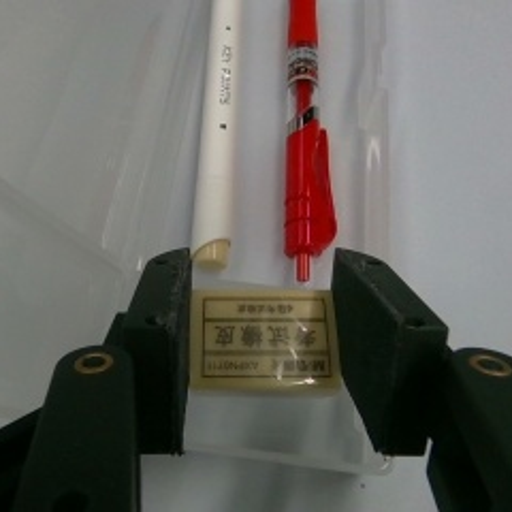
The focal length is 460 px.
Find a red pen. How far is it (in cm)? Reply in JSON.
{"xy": [310, 225], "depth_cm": 14.3}
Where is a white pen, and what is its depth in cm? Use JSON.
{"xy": [214, 197], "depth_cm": 14.7}
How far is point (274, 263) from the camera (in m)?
0.150
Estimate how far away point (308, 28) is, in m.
0.179
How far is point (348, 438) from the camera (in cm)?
12.7
